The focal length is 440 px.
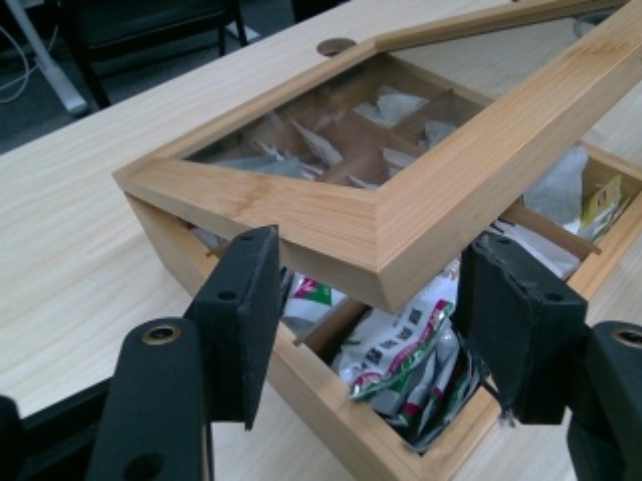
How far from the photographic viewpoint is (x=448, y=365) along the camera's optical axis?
18.5cm

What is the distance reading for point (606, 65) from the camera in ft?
0.45

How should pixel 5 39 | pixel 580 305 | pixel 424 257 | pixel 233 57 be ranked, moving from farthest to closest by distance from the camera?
pixel 5 39 → pixel 233 57 → pixel 424 257 → pixel 580 305

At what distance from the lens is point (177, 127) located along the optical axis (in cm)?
43.0

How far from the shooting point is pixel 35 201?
0.37 metres

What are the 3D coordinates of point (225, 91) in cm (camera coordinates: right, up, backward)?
(-10.2, 16.0, -46.9)

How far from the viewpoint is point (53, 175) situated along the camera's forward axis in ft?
1.29

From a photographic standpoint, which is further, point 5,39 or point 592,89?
point 5,39

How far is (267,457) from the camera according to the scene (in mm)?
232

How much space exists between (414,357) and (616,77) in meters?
0.12

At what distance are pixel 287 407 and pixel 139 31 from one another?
3.669 ft

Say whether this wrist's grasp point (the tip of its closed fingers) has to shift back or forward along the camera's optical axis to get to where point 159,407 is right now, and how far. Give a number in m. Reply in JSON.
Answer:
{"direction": "back", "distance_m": 0.059}

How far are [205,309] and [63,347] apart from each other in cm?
26.1

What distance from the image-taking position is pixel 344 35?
0.54 metres

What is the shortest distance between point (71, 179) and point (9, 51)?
6.413ft

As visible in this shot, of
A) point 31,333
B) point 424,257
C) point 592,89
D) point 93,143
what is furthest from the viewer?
point 93,143

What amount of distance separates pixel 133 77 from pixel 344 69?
163.2 centimetres

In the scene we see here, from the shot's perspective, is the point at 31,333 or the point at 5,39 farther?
the point at 5,39

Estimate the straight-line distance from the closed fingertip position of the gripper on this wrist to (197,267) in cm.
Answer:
13.3

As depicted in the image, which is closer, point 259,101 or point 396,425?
point 396,425

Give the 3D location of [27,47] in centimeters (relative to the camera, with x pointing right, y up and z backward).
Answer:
(-123.6, 81.6, -185.9)

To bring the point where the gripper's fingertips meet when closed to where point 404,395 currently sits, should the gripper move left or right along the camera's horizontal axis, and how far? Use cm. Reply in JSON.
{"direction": "right", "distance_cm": 2.2}

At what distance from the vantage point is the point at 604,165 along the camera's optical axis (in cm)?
25.3

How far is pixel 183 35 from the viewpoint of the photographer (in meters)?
1.13

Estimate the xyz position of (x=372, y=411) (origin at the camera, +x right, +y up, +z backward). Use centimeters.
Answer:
(2.0, -6.7, -17.0)

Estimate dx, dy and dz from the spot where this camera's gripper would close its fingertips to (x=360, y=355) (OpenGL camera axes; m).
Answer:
(0.004, -0.042, -0.074)

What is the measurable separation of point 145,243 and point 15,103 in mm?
1724
